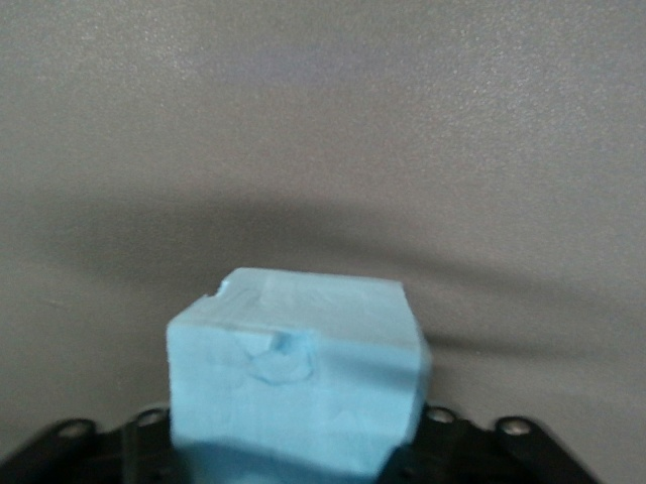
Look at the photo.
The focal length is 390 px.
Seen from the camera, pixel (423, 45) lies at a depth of 12.9 cm.
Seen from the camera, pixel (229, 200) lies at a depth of 14.6 cm.
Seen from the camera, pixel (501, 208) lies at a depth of 13.8 cm.
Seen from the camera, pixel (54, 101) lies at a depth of 14.4 cm.
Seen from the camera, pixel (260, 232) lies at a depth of 14.7 cm.
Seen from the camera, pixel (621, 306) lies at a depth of 14.0 cm.
